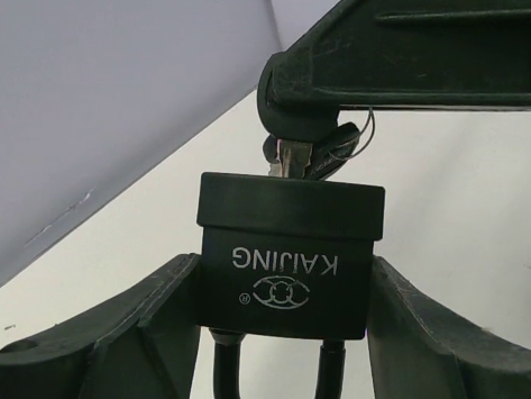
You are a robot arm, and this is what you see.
- I'd like to know the width of the black square KAIJING padlock. Answer in mm. Tell me briefly.
- Somewhere near 50 mm.
- I'd like the distance from the camera to the black square KAIJING padlock. Answer in mm. Tell me briefly.
- Roughly 130 mm.
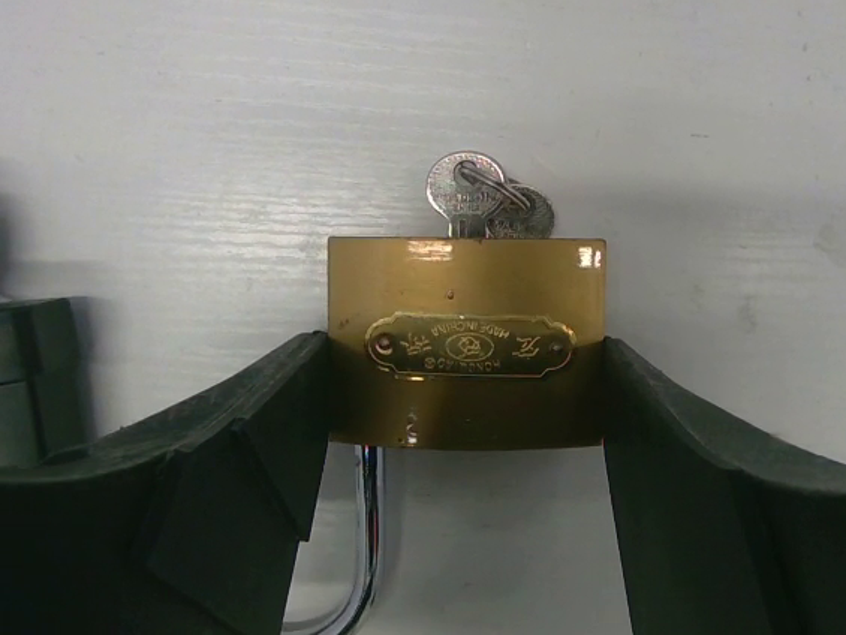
- I'd like to know the width of the brass padlock. Answer in mm. Tell me briefly.
- Somewhere near 60 mm.
- I'd like the distance from the camera to the brass padlock. Answer in mm. Tell me briefly.
- Roughly 127 mm.
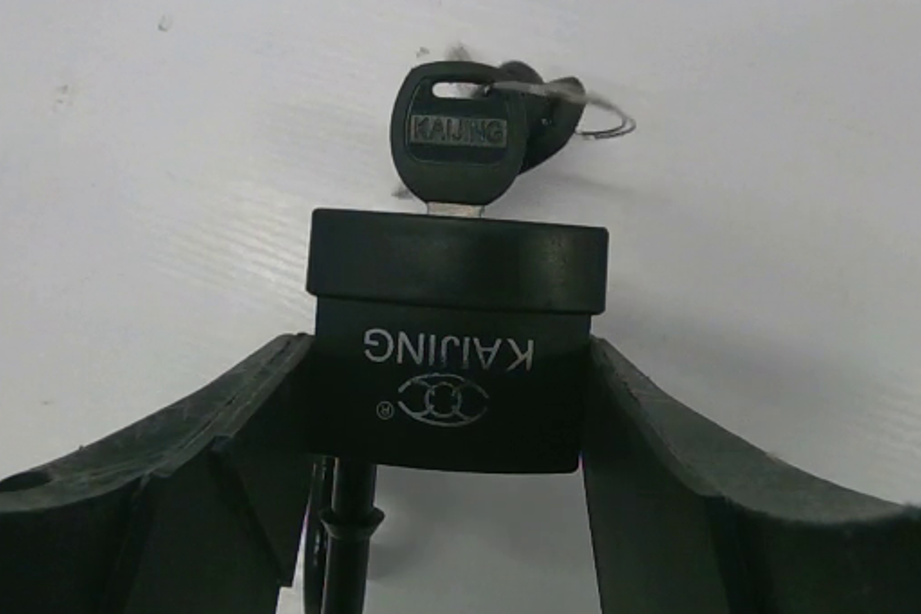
- I'd like to know the width of the black padlock near x=449, y=361. Answer in mm. Tell me briefly.
- Somewhere near 50 mm.
- I'd like the distance from the camera to the key near x=456, y=146. Answer in mm. Tell me briefly.
- Roughly 135 mm.
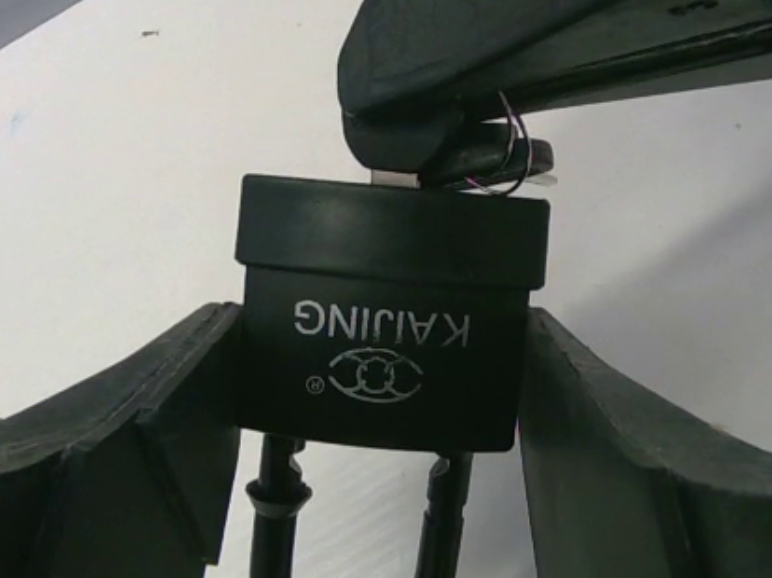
- I'd like the distance from the camera to the black padlock. Answer in mm. Tell me briefly.
- Roughly 131 mm.
